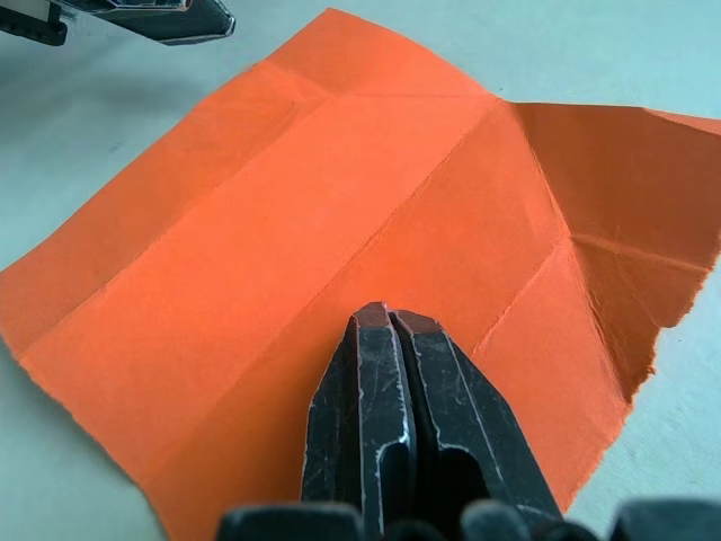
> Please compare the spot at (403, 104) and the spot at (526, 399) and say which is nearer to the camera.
The spot at (526, 399)
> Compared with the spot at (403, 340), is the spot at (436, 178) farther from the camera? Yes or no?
Yes
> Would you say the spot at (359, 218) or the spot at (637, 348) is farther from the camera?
The spot at (359, 218)
